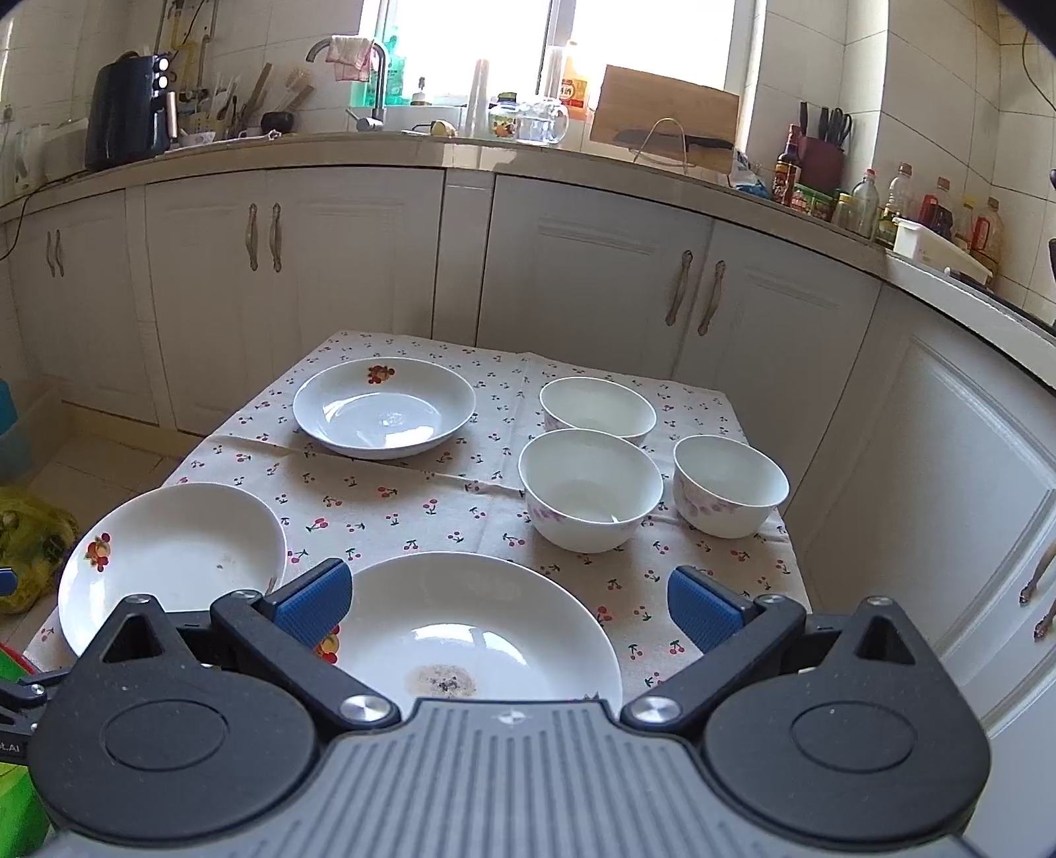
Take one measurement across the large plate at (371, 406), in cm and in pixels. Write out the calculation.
Real span: about 17.5 cm
Edges: (294, 413), (474, 403)
Apparent span = sqrt((474 - 294)^2 + (413 - 403)^2) = 180 px
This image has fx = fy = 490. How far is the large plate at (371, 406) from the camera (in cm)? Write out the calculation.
Distance from the camera = focal length * real span / apparent span = 490 * 17.5 / 180 = 47.6 cm
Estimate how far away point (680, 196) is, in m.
0.664
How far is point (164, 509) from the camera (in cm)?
30.9
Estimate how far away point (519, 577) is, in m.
0.298
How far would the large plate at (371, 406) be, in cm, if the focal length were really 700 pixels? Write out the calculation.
Distance from the camera = focal length * real span / apparent span = 700 * 17.5 / 180 = 68.1 cm
